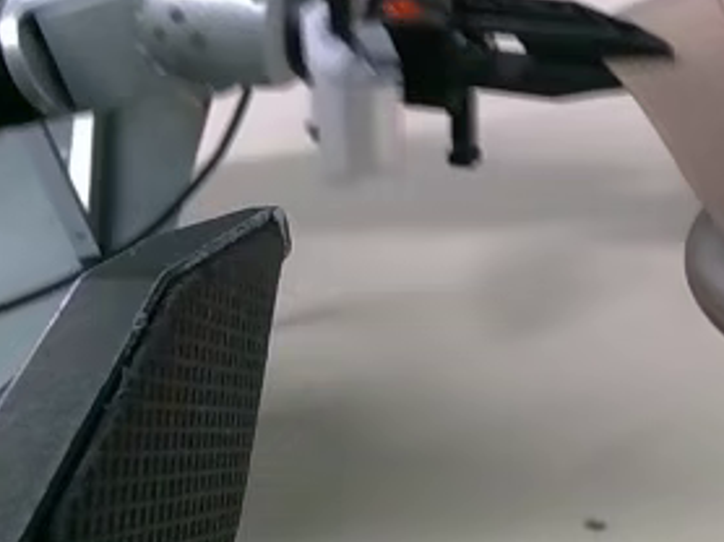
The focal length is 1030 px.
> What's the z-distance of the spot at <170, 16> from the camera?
425 mm
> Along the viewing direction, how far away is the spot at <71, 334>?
75 mm
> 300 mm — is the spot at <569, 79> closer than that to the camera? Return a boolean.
false
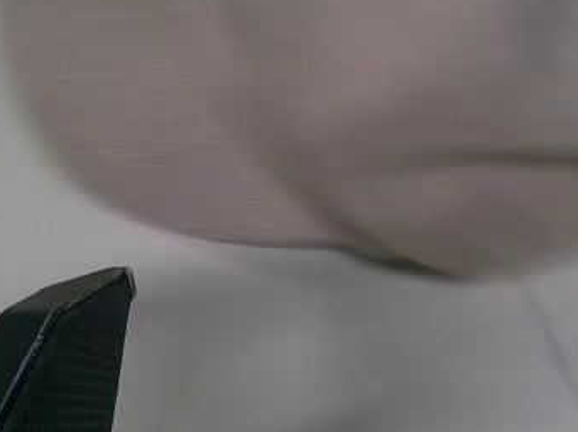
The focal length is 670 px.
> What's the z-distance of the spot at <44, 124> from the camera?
223 mm
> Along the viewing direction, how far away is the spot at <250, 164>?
236 mm
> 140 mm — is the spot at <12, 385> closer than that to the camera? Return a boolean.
true
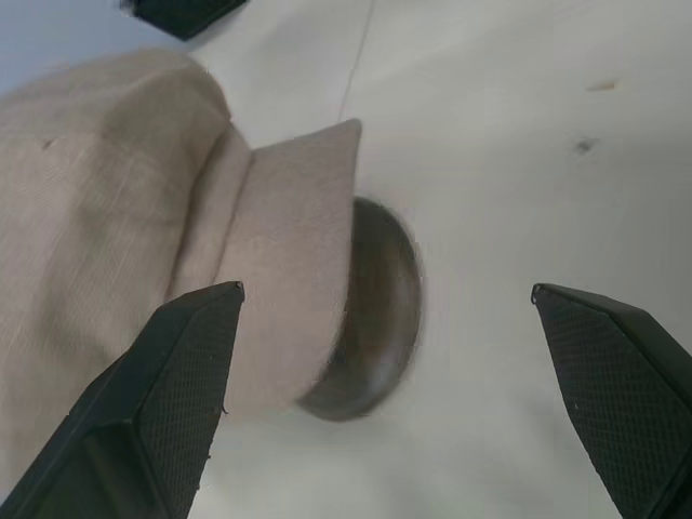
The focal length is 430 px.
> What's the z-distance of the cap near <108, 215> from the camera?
132 mm
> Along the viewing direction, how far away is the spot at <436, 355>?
245 mm
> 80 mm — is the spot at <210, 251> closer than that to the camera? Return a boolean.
false
